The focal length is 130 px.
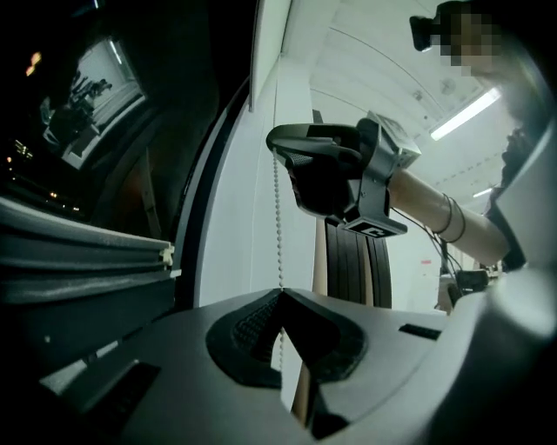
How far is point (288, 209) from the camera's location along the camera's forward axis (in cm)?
30.7

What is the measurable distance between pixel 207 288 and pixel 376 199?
0.323 m

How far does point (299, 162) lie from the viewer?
16.3 cm

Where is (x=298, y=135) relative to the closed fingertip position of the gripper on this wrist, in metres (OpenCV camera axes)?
(0.012, -0.151, 0.019)

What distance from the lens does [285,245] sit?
0.941 ft

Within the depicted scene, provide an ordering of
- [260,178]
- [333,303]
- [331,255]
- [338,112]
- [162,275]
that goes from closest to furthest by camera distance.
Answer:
[333,303] < [162,275] < [260,178] < [331,255] < [338,112]

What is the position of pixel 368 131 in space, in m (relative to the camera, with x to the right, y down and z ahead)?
(0.102, -0.106, 0.116)

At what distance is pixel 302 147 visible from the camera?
0.131 meters

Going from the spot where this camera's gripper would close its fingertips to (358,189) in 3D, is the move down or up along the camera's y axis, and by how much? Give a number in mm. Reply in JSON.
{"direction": "up", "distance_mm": 88}

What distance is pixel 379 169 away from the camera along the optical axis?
11.3cm

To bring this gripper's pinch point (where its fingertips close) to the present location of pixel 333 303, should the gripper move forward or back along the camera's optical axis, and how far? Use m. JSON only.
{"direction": "back", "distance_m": 0.036}

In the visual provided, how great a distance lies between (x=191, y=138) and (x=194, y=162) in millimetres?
48

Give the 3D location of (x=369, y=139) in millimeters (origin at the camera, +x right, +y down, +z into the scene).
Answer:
(101, -94, 115)

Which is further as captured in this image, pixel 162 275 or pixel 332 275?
pixel 332 275

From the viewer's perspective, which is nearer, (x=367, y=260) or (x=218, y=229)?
(x=218, y=229)

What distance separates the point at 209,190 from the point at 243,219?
96mm

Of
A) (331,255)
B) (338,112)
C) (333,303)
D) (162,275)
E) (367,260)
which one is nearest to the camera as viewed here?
(333,303)

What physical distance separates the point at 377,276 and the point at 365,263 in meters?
0.105

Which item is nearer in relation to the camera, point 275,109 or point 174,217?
point 174,217

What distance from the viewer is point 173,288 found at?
19.8cm

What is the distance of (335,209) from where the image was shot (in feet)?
0.522

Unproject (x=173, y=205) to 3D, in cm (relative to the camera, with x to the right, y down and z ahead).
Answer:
(-18.3, -3.0, 19.0)

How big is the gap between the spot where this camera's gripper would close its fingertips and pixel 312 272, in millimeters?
198

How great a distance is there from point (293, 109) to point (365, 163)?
466 mm

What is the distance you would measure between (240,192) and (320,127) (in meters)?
0.224

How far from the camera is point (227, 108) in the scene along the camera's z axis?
0.284m

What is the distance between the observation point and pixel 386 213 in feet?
0.368
